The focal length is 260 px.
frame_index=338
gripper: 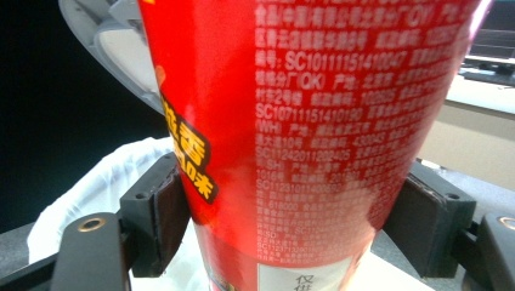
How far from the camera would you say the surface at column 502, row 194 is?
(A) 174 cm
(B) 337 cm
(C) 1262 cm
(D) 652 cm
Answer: (A)
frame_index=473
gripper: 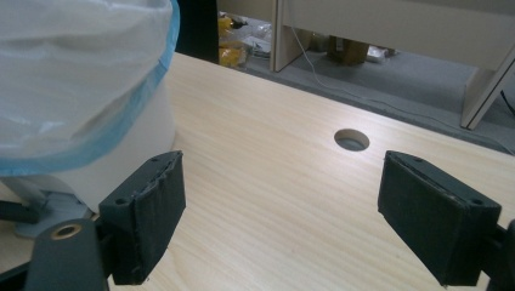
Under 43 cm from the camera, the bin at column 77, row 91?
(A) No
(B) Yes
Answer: (B)
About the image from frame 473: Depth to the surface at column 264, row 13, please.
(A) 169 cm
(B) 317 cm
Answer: (A)
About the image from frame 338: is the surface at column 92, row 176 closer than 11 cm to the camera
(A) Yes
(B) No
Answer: (B)
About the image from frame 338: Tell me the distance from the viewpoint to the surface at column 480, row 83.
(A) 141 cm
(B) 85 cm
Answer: (A)
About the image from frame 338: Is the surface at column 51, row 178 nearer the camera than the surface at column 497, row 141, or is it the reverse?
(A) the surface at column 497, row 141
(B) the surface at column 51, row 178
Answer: (B)
